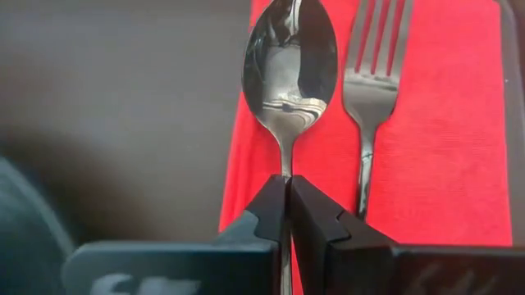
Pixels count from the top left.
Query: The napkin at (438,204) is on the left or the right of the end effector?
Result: right
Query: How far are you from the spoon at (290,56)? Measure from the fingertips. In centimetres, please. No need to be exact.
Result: 6 cm
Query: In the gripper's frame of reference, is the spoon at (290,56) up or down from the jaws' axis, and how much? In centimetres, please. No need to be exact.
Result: up: 5 cm
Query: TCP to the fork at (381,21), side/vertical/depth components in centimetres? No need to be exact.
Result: right: 5 cm, up: 7 cm, forward: 5 cm
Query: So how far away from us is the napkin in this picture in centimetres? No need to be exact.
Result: 12 cm
